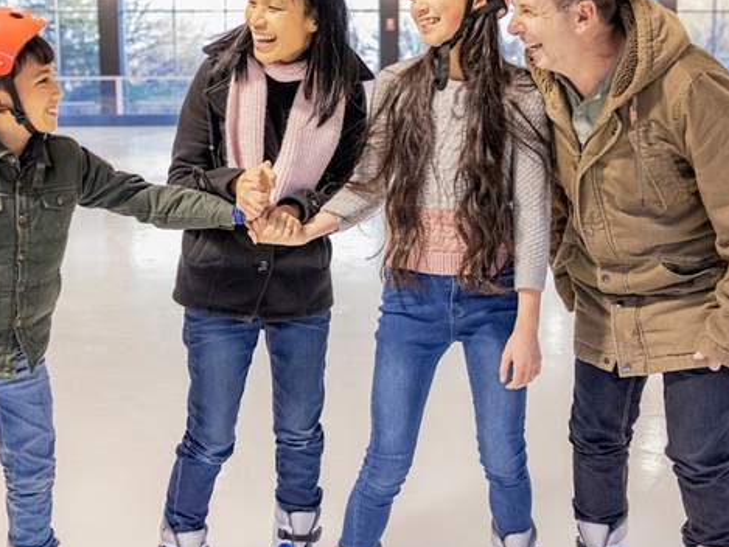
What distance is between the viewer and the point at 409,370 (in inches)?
79.8

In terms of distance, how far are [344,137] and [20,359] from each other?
0.68 meters

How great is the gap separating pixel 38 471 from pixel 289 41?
0.86 meters

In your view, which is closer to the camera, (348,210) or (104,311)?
(348,210)

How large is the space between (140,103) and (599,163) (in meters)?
17.4

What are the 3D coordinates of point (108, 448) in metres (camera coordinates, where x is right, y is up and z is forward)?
(-0.73, -0.50, 3.35)

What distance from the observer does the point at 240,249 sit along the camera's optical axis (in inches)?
83.2

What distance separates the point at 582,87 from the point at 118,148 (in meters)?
12.3

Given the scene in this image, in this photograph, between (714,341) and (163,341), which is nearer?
(714,341)

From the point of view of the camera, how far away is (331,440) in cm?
346

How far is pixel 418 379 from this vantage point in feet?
6.68

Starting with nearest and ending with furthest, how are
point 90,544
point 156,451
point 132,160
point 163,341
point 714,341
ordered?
point 714,341
point 90,544
point 156,451
point 163,341
point 132,160

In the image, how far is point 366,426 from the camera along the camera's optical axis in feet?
11.8

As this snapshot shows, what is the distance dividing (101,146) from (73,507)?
11568mm

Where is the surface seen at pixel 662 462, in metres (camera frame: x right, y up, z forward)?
(0.82, -0.52, 3.26)

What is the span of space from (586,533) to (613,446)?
186 millimetres

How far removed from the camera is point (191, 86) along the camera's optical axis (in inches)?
84.1

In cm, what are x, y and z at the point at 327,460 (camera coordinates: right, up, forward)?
(-10, -52, 328)

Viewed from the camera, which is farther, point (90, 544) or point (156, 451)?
point (156, 451)

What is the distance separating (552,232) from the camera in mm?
2173

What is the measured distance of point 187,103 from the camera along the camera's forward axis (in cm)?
212

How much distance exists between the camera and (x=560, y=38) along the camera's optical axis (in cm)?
190

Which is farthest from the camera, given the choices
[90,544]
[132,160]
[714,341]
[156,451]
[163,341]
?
[132,160]
